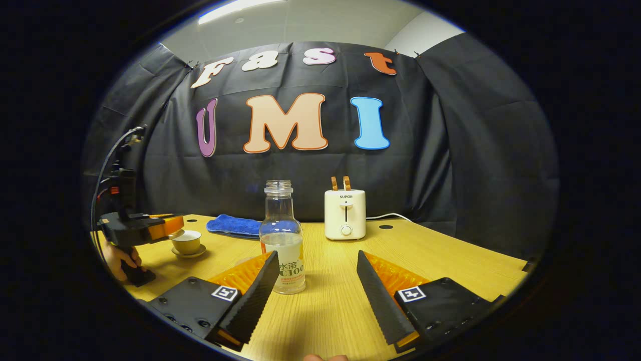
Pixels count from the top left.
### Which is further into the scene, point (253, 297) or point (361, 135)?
Point (361, 135)

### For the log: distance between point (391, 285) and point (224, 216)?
Roughly 65.4 centimetres

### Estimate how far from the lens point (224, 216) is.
Roughly 53.9 centimetres

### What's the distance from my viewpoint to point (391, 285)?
Roughly 7.5 centimetres

